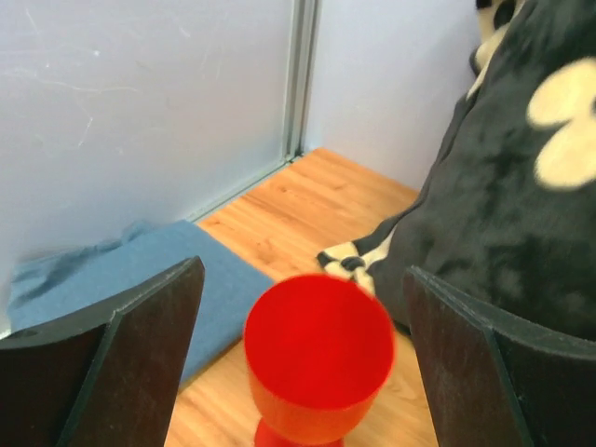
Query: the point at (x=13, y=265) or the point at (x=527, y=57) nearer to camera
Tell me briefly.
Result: Looks like the point at (x=527, y=57).
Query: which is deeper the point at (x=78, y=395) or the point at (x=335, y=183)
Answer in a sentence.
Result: The point at (x=335, y=183) is farther.
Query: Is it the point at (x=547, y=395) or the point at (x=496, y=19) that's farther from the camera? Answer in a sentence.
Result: The point at (x=496, y=19) sits farther back.
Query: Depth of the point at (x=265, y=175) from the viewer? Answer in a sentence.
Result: I'd estimate 63.8 centimetres.
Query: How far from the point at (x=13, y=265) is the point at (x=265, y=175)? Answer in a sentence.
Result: My estimate is 37.8 centimetres.
